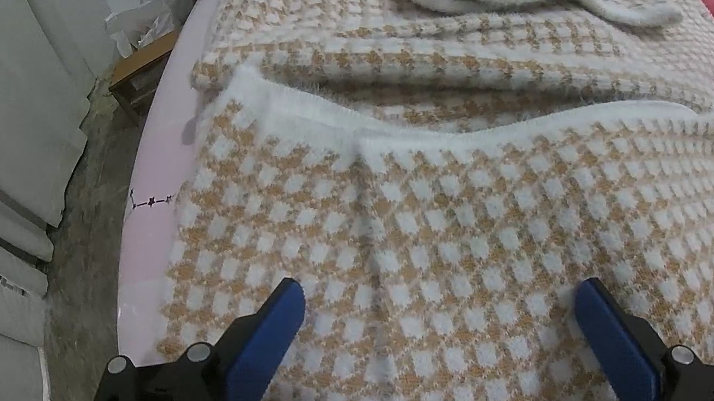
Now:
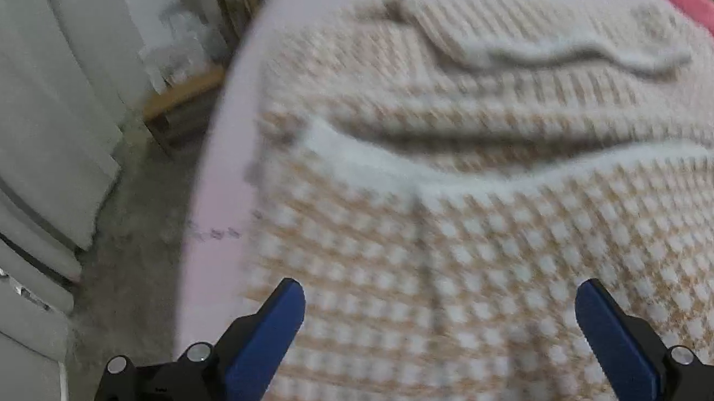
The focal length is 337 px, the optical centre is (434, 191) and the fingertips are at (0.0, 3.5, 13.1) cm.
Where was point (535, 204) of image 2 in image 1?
[497, 164]
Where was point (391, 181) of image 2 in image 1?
[327, 134]
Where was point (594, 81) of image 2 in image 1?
[572, 28]
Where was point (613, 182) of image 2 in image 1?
[591, 142]
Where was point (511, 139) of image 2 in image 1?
[471, 86]
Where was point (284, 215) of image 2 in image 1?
[201, 179]
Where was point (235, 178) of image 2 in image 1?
[175, 141]
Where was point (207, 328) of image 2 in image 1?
[140, 308]
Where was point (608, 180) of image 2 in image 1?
[586, 140]
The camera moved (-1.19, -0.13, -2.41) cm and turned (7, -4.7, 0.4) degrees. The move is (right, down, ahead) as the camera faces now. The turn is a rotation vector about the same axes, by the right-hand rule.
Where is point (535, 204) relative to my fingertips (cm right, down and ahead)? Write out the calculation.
Match in image 1: (497, 164)
Lens distortion: small
With the camera's turn undone = (497, 164) rotated by (-7, 4.7, -0.4) degrees = (526, 205)
Shift in x = 526 - 535 = -9 px, too small to triangulate
Depth by eye ≈ 15.0 cm
Right of the camera ≈ 4.7 cm
Down from the camera ≈ 0.6 cm
From the fingertips = (right, down, depth) - fingertips = (4.7, 0.6, 15.0) - (0.0, 3.5, 13.1) = (4.7, -2.9, 1.9) cm
Between the fingers? no
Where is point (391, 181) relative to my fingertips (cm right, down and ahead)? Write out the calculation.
Match in image 1: (327, 134)
Lens distortion: too large to triangulate
Depth by eye ≈ 16.2 cm
Right of the camera = (x - centre x) · depth / focal length = (391 - 434) · 16.2 / 337 = -2.1 cm
Down from the camera = (y - centre y) · depth / focal length = (181 - 191) · 16.2 / 337 = -0.5 cm
From the fingertips = (right, down, depth) - fingertips = (-2.1, -0.5, 16.2) - (0.0, 3.5, 13.1) = (-2.1, -4.0, 3.1) cm
Between the fingers? no
